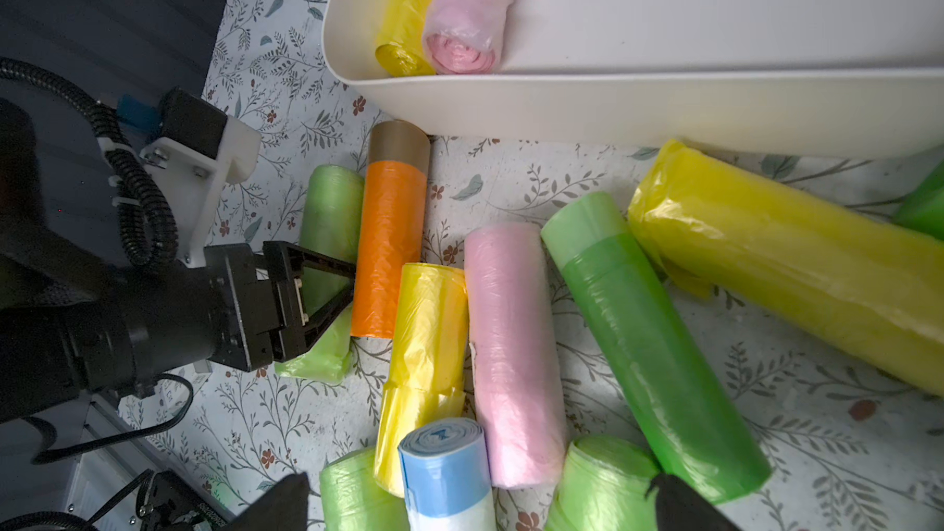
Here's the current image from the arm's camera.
Would sliding the yellow roll at column 897, row 298 a little leftward in the image bring it nearer to the pink roll at column 512, row 337?
1. no
2. yes
=> 2.
After rotating the image 180 degrees, does the yellow roll at column 897, row 298 appear to the left of the pink roll at column 512, row 337?
1. no
2. yes
=> 2.
